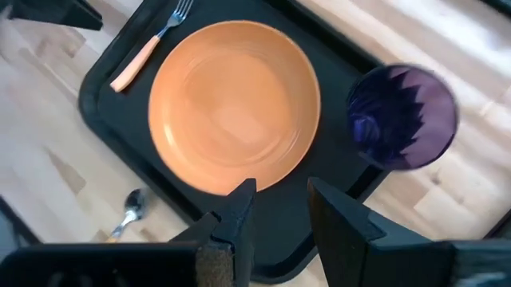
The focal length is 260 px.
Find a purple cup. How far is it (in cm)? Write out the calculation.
Location: (417, 111)
Edges: (402, 64), (402, 170)
Apparent size = 170 - 64 = 106 px
Actual size: about 9.1 cm
Depth = focal length * actual size / apparent size = 260 * 9.1 / 106 = 22.3 cm
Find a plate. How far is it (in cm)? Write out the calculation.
Location: (235, 104)
Edges: (149, 108), (319, 108)
Apparent size = 319 - 149 = 170 px
Actual size: about 24.9 cm
Depth = focal length * actual size / apparent size = 260 * 24.9 / 170 = 38.1 cm
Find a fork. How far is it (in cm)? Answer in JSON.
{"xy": [124, 78], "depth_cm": 42.0}
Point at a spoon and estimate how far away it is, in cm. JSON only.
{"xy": [136, 203], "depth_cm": 40.3}
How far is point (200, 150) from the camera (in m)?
0.401
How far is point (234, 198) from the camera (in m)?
0.082
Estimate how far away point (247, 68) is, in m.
0.397
